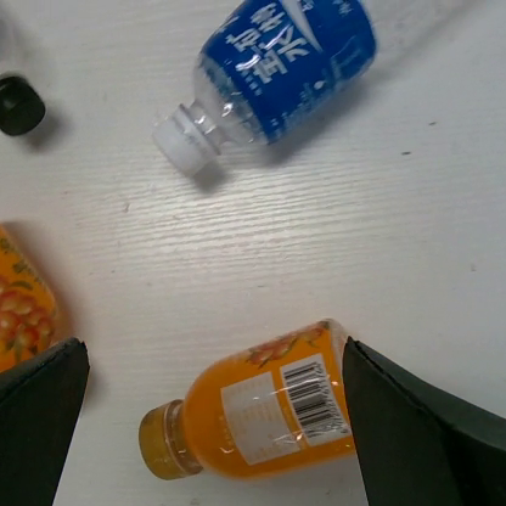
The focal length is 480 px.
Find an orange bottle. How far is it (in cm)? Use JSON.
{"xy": [264, 412], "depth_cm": 21.0}
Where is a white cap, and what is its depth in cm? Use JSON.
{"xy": [178, 136], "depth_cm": 23.7}
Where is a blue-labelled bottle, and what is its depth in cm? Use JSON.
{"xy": [280, 57], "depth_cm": 21.5}
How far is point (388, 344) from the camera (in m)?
0.268
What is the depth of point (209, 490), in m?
0.281
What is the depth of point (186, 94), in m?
0.282
